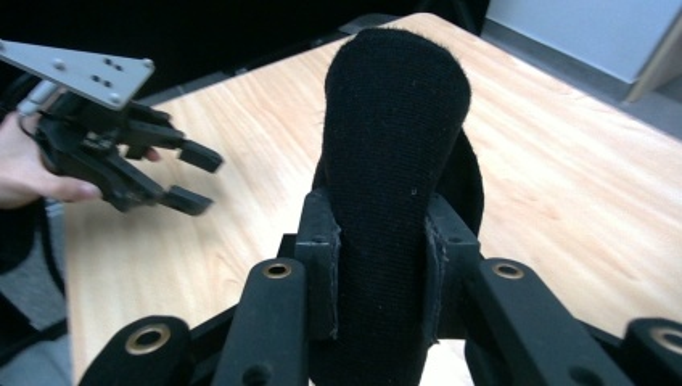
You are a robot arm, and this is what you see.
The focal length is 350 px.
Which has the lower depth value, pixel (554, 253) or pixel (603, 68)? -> Pixel (554, 253).
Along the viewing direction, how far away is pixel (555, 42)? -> 57.4 inches.
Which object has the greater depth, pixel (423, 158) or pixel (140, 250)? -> Pixel (140, 250).
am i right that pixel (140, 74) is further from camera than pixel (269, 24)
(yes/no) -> No.
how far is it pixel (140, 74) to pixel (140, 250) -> 6.3 inches.
